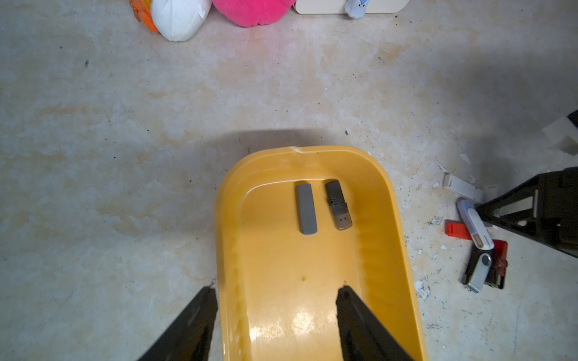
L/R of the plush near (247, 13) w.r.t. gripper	Left
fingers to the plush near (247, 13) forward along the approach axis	0.24 meters
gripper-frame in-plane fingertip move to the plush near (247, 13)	Left: 0.04 meters; up: 0.15 meters
